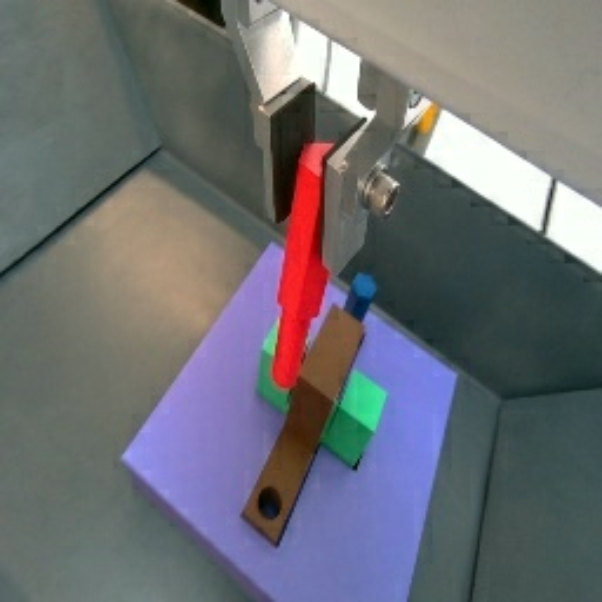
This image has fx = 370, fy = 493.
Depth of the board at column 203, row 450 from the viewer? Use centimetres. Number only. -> 30.2
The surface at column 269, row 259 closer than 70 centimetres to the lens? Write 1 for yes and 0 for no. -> 1
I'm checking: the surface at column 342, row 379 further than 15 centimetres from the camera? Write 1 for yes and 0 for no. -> 1
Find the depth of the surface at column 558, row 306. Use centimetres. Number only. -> 37.7
